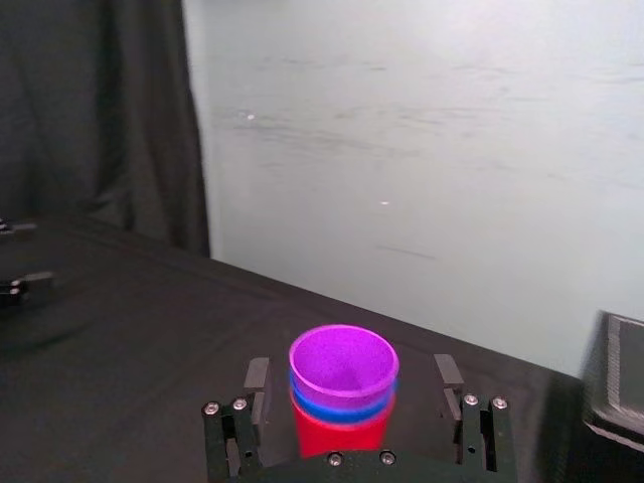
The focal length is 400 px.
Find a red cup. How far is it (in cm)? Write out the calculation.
Location: (318, 437)
Edge pixels: (296, 425), (386, 429)
Span in pixels = √((386 − 296)² + (429 − 425)²) = 90 px
True span ≈ 5.3 cm
Depth = focal length × true span ÷ span in pixels = 400 × 5.3 ÷ 90 = 23.6 cm
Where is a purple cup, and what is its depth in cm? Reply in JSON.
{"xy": [343, 364], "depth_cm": 26.9}
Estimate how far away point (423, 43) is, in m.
0.620
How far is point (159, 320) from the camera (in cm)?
45.0
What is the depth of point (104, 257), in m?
0.606
